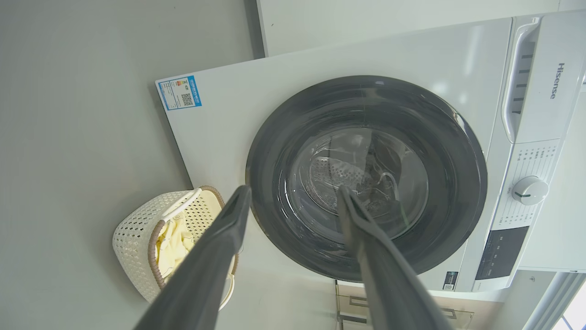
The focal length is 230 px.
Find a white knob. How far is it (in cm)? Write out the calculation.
Location: (529, 190)
Endpoints: (520, 202), (537, 177)
Apparent size = sqrt((537 - 520)**2 + (202 - 177)**2) = 30 px
Real size ~ 5.6 cm
Depth = focal length * real size / apparent size = 230 * 5.6 / 30 = 42.9 cm
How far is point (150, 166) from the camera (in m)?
0.577
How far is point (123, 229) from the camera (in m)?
0.404
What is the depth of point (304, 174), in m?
0.571
